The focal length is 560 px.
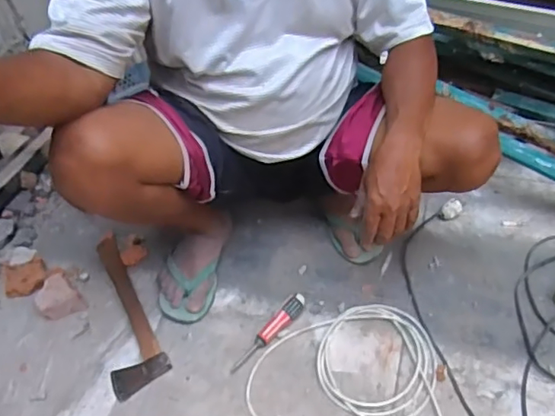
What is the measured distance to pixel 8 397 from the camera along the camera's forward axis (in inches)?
37.37

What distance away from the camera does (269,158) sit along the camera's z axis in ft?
3.090

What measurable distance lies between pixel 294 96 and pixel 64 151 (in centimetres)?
35.7

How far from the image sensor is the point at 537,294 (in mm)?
991

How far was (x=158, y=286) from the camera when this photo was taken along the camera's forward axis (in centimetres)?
107.4

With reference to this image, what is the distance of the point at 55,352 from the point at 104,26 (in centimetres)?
57.1

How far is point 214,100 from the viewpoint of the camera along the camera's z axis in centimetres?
89.4

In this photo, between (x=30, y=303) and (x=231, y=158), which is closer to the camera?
(x=231, y=158)

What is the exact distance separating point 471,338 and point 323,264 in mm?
309

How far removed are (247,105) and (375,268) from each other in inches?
16.23

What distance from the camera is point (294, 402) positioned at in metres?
0.891

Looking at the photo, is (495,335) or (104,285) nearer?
(495,335)

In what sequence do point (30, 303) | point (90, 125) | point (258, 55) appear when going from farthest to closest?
point (30, 303) > point (258, 55) > point (90, 125)

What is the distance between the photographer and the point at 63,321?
1.042 m

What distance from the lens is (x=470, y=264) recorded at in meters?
1.065

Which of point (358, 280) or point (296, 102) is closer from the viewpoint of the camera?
point (296, 102)

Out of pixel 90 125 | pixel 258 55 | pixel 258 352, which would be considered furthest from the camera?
pixel 258 352

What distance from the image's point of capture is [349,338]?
0.964m

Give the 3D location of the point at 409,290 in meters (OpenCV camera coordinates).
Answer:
(0.249, 0.157, 1.032)

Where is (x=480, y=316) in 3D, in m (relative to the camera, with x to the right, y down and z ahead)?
(0.367, 0.197, 0.980)

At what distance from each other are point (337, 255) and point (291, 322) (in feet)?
0.594

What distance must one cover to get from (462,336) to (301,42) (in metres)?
0.569

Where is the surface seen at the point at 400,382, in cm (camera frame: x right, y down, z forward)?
(20.3, 28.7, 90.0)
